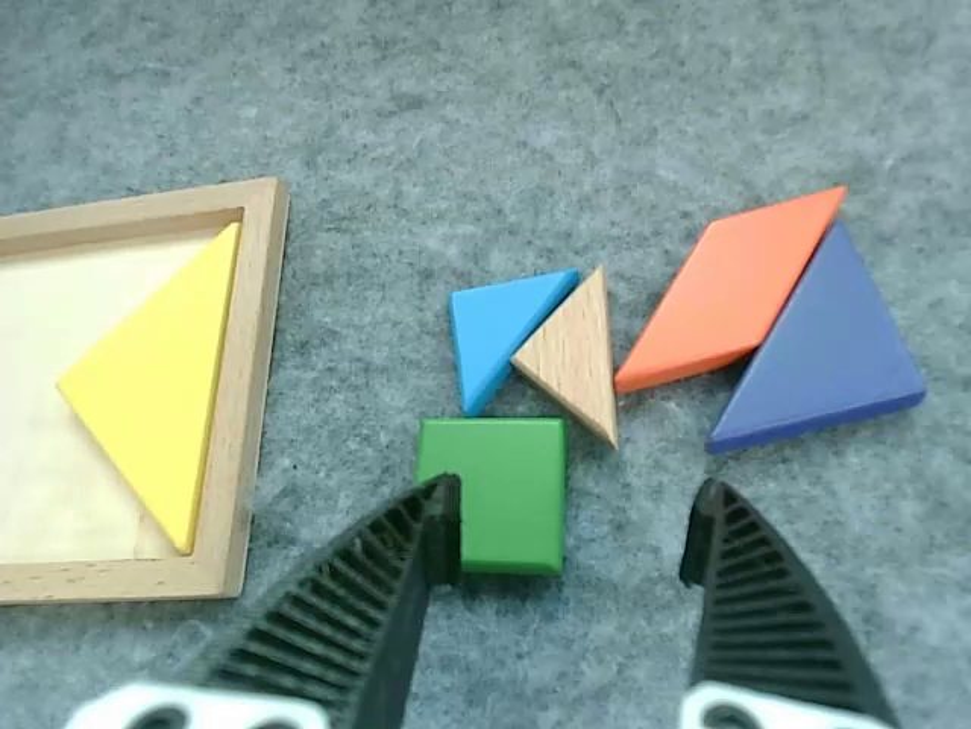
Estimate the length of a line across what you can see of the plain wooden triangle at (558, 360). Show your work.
Physical size ≈ 2.3 cm
Edge pixels: (515, 364), (610, 357)
Size in the image = √((610 - 515)² + (364 - 357)²) = 95 px
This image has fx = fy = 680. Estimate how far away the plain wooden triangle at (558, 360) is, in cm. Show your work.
Distance from the camera = focal length · physical size / size in the image = 680 · 2.3 / 95 = 16.5 cm
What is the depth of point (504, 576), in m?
0.155
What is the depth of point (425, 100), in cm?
21.7
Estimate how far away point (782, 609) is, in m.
0.089
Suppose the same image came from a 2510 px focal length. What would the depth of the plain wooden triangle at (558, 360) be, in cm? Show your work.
Distance from the camera = focal length · physical size / size in the image = 2510 · 2.3 / 95 = 60.8 cm
